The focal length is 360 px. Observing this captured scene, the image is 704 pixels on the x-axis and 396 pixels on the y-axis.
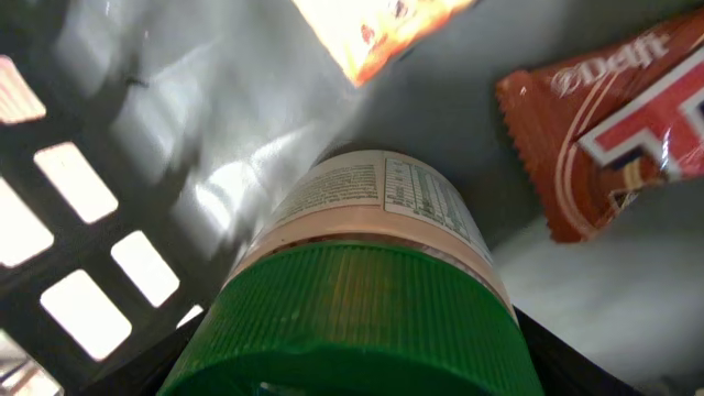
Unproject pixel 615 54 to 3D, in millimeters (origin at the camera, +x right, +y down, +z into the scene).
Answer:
(65, -36, 88)

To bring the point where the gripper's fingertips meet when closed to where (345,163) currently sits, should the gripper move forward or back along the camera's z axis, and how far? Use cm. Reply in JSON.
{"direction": "forward", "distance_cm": 1.8}

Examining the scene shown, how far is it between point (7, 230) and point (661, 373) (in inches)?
8.46

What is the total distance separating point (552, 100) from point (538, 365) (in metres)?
0.067

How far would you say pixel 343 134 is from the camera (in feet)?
0.395

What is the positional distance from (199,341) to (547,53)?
0.112 meters

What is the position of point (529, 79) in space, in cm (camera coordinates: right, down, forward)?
(4.8, -3.3, 9.8)

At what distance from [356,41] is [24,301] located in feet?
0.355

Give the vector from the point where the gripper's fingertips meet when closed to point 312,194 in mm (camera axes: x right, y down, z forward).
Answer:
(-10, -35, 1)

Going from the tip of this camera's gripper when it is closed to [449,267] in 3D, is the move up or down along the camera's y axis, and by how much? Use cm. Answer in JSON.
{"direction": "up", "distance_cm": 2.0}

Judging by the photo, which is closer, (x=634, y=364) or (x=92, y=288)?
(x=92, y=288)

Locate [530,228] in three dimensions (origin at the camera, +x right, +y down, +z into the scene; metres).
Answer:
(0.060, 0.010, 0.121)

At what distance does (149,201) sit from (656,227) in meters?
0.173

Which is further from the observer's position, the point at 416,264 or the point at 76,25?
the point at 76,25

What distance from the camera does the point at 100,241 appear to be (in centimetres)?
11.3

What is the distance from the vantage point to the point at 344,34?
0.267 ft

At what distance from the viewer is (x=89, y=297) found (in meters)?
0.106

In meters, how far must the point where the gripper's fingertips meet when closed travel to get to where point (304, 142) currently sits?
0.062

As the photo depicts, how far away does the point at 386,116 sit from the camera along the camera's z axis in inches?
4.55

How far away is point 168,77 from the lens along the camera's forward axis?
4.76 inches

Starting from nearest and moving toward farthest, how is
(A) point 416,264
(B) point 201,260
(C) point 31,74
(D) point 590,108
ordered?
(A) point 416,264, (D) point 590,108, (C) point 31,74, (B) point 201,260

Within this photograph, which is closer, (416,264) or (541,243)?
(416,264)

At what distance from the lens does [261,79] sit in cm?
11.7

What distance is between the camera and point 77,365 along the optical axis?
3.87 inches

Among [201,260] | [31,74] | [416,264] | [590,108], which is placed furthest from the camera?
[201,260]

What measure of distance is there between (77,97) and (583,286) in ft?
0.613

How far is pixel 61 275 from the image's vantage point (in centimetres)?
10.2
